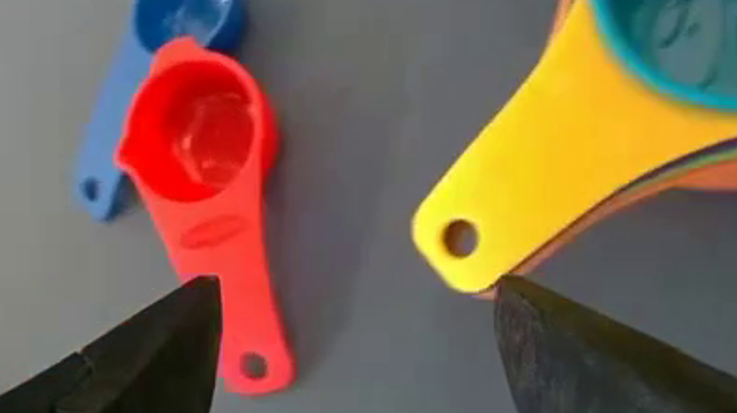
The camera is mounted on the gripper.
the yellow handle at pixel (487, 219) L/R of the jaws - Right.
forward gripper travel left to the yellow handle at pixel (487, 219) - 4.8 cm.
